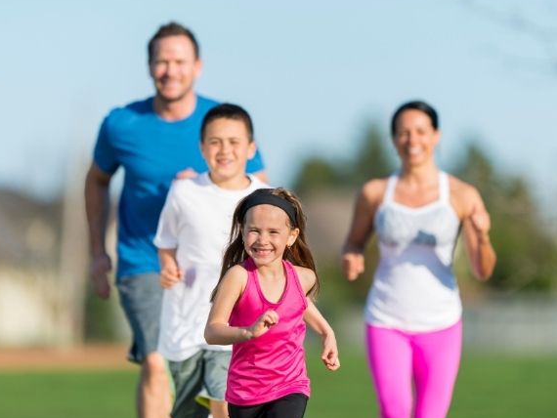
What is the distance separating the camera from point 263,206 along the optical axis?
36.9ft

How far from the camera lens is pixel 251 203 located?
37.2ft

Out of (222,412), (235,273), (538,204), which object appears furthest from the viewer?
(538,204)

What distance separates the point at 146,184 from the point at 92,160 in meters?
0.90

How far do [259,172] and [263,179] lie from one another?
0.32ft

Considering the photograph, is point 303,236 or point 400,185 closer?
point 303,236

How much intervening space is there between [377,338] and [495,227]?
384 inches

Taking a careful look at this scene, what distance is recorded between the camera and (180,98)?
15.1 m

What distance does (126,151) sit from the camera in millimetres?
15353

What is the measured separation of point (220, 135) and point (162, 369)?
2.02m

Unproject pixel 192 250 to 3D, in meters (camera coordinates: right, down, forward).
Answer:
(-0.43, 0.21, 13.69)

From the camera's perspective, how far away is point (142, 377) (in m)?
15.1

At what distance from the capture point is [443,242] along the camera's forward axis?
15.4 metres

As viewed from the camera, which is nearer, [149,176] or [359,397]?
[149,176]

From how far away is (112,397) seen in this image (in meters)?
56.4

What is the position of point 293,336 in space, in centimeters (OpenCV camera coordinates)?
(6, 53, 1143)

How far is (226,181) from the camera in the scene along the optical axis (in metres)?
13.6

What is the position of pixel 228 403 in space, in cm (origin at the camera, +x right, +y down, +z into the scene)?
(-21, 83, 1180)

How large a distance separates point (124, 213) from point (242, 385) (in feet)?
13.7

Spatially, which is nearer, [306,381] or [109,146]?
[306,381]

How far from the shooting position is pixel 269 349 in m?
11.3

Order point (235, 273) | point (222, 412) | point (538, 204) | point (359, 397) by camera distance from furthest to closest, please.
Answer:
point (359, 397) > point (538, 204) > point (222, 412) > point (235, 273)

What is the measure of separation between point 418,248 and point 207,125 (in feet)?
7.41
